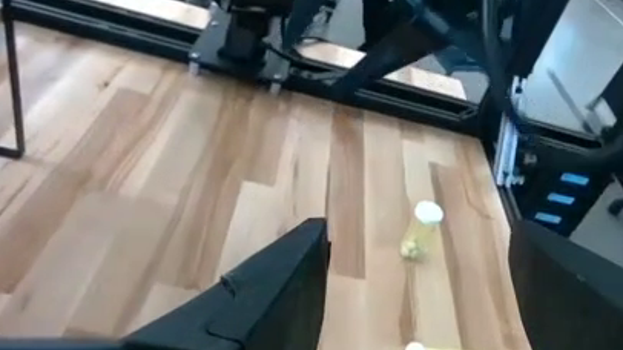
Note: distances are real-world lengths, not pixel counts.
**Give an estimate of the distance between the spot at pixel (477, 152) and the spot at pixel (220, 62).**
38.3 centimetres

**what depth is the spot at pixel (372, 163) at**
62.2 centimetres

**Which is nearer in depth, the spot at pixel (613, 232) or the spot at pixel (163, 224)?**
the spot at pixel (163, 224)

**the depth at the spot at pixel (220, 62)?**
68.3 centimetres

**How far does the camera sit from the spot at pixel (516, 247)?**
9.9 centimetres

